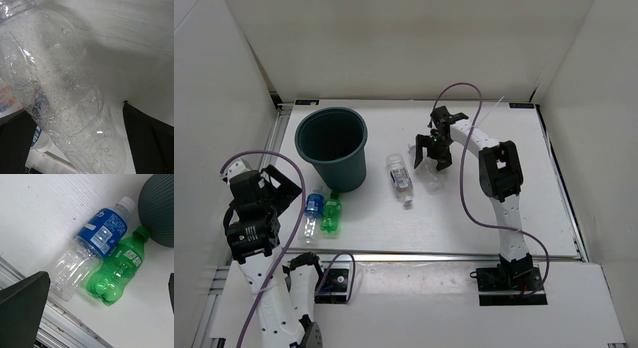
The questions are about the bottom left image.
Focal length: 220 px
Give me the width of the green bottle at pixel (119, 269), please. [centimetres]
5.3 centimetres wide.
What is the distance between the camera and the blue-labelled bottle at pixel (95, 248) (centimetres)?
Depth: 34.9 centimetres.
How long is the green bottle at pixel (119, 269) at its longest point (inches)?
About 6.2 inches.
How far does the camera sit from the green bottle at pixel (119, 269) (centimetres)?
About 36.5 centimetres.
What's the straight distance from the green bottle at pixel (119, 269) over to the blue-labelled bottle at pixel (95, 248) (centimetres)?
I'd say 5.4 centimetres.
